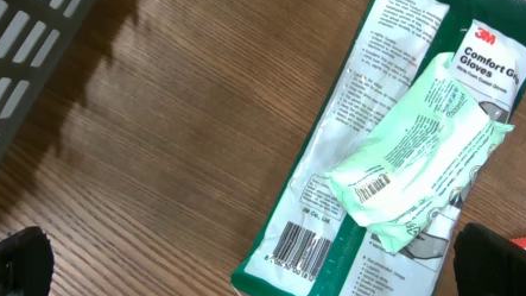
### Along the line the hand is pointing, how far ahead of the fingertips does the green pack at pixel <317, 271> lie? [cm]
12.2cm

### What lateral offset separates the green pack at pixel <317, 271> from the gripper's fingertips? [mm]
right: 45mm

